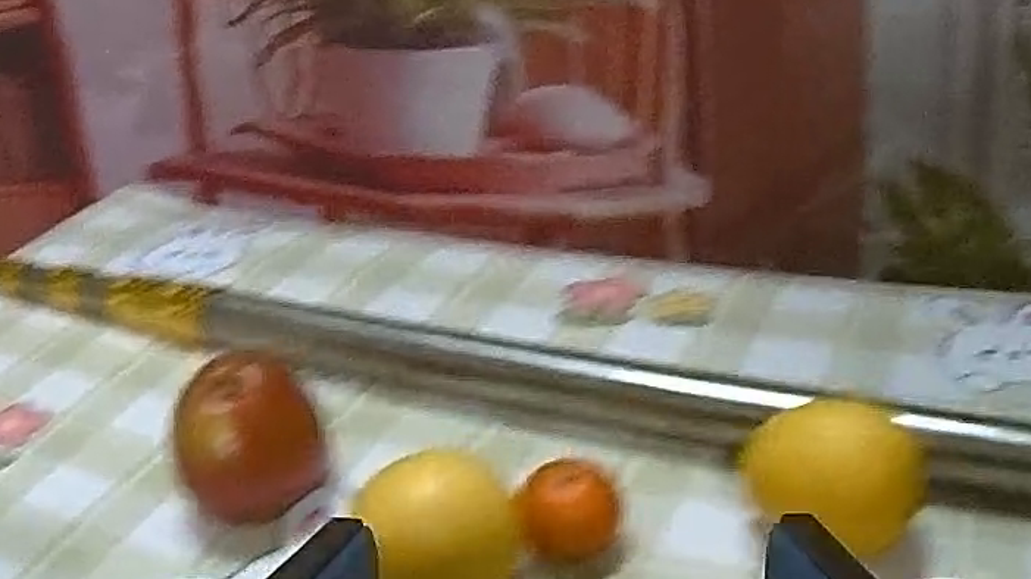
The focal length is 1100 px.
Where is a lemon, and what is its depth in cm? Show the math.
Position in the image: (844, 463)
Edges: (752, 434), (919, 502)
Size in pixels = √((919 − 752)² + (502 − 434)²) = 180 px
Real size ≈ 6.1 cm
Depth = focal length × real size / size in pixels = 1100 × 6.1 / 180 = 37.3 cm
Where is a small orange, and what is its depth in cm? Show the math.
Position in the image: (566, 503)
Edges: (569, 459), (569, 560)
Size in pixels = 560 − 459 = 101 px
Real size ≈ 3.5 cm
Depth = focal length × real size / size in pixels = 1100 × 3.5 / 101 = 38.1 cm
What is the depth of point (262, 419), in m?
0.394
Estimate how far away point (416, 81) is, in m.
0.790
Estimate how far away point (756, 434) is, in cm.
37.2
